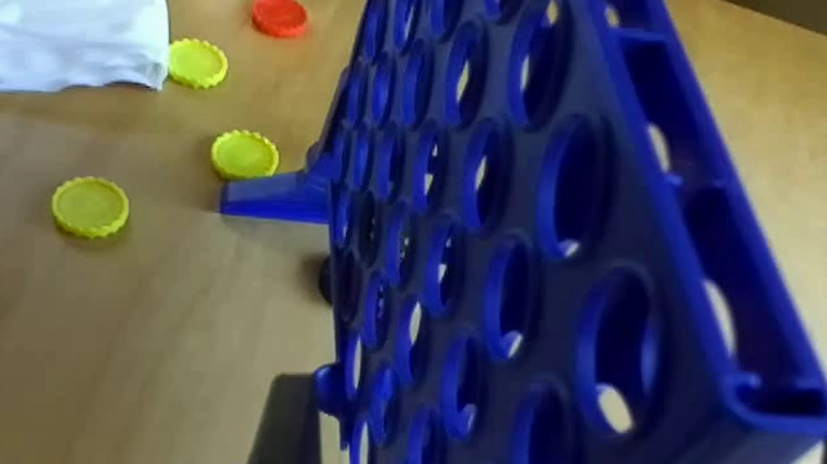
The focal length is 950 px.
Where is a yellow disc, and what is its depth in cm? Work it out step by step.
Pixel: (89, 199)
Edge pixels: (52, 207), (128, 207)
Apparent span = 128 − 52 = 76 px
True span ≈ 3.2 cm
Distance from the camera = focal length × true span ÷ apparent span = 950 × 3.2 ÷ 76 = 40.0 cm
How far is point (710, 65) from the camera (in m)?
0.636
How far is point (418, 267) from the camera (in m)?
0.255
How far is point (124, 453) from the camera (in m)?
0.356
